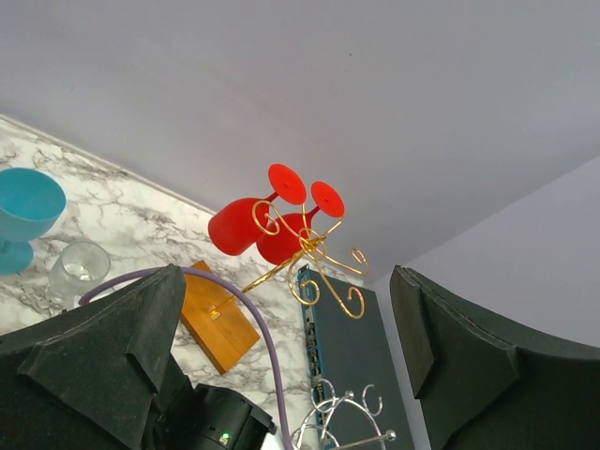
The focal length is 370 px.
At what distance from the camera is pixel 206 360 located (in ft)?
2.320

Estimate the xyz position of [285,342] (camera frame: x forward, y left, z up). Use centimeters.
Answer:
(86.5, 4.2, -26.6)

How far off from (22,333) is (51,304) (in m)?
0.606

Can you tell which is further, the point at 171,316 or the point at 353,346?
the point at 353,346

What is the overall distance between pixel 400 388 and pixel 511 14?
89.7cm

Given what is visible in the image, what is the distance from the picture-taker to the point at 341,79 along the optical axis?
0.692 meters

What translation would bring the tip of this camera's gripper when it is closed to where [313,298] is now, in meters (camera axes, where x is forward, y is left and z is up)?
(0.801, -0.034, -0.159)

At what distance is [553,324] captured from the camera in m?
0.800

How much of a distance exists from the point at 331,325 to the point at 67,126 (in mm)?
739

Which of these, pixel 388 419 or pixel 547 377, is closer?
pixel 547 377

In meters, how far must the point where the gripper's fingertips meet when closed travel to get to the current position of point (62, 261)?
0.528

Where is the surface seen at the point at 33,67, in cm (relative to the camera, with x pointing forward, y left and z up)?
(63.2, 47.0, 28.3)

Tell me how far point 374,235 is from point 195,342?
1.914 ft

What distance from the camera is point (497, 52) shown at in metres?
0.669

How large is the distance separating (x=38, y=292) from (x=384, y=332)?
2.816 ft

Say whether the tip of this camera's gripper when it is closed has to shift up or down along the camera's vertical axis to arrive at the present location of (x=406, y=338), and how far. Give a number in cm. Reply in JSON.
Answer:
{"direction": "down", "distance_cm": 2.2}

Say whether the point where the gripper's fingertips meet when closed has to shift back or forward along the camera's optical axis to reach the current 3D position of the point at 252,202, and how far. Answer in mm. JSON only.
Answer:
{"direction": "forward", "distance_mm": 450}

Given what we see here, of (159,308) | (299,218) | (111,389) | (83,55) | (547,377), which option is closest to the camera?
(547,377)

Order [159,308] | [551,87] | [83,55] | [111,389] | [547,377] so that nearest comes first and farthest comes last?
[547,377], [111,389], [159,308], [83,55], [551,87]

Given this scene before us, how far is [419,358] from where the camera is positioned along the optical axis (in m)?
0.120

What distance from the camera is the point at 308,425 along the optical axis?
769 mm

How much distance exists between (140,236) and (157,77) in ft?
1.024

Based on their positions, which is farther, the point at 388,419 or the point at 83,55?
the point at 388,419

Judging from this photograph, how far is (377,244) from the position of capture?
3.610 feet

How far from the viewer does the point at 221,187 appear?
88.3cm

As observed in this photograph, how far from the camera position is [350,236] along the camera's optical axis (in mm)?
1064

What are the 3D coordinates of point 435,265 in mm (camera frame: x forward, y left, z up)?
(1097, -396, -108)
